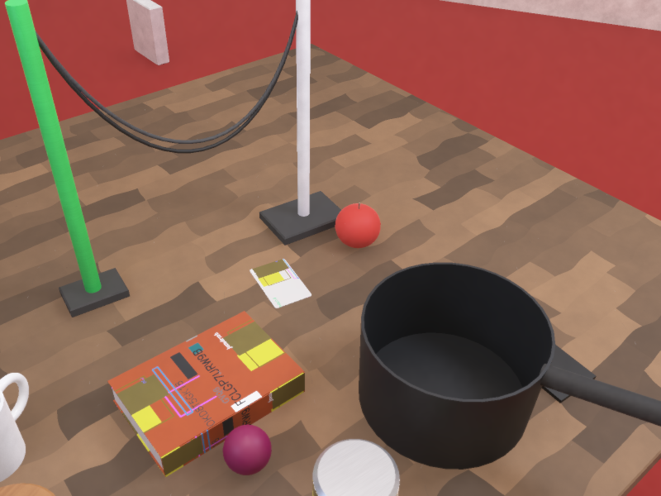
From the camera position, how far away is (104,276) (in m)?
0.898

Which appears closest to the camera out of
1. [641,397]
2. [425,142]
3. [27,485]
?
[27,485]

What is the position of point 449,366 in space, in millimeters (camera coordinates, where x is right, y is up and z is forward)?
(142, -141, 805)

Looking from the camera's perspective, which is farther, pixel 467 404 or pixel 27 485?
pixel 467 404

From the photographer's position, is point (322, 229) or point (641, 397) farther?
point (322, 229)

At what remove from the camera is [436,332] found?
33.35 inches

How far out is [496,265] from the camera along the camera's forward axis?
0.957m

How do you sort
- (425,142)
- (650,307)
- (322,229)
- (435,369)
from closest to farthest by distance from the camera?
(435,369), (650,307), (322,229), (425,142)

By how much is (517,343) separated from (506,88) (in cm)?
222.8

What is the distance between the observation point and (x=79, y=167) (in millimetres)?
1129

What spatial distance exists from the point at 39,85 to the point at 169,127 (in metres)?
0.549

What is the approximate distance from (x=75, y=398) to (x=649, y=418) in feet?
1.950

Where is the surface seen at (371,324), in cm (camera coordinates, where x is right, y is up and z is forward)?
(4.7, -8.7, 76.9)

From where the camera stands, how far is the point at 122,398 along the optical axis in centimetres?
72.1

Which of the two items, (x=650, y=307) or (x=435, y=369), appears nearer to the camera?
(x=435, y=369)

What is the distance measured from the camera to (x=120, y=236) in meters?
0.988

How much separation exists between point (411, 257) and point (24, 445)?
1.779 ft

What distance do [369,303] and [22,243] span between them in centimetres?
54.2

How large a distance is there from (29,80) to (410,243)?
1.792ft

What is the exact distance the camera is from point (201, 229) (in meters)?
1.006

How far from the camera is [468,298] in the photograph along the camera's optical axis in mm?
804

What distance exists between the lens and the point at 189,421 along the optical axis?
70.0cm

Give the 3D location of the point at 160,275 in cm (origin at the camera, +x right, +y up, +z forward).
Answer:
(-23.2, -3.8, 92.4)
